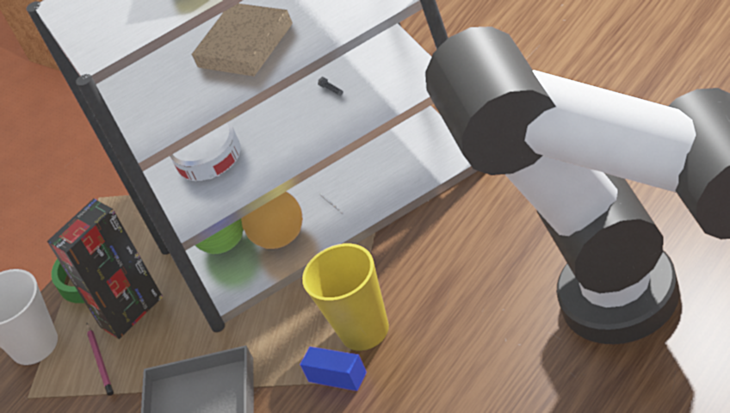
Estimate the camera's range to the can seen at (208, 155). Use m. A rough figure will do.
2.1
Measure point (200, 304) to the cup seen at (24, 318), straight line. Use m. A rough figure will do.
0.2
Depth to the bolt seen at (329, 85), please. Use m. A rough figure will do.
2.2
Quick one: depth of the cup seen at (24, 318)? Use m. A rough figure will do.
2.1
